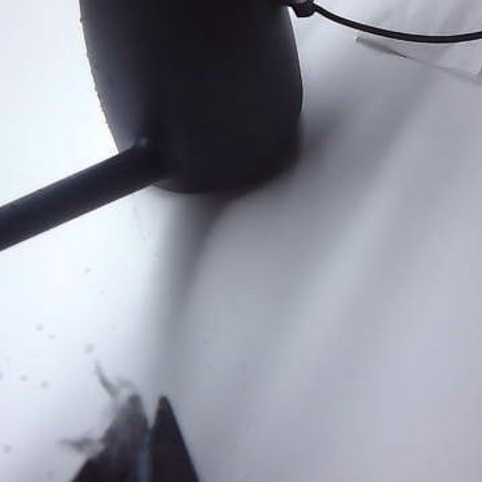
**How far to go forward till I'm level with the can @ (193, 43), in centimetres? Digits only.**
24.9

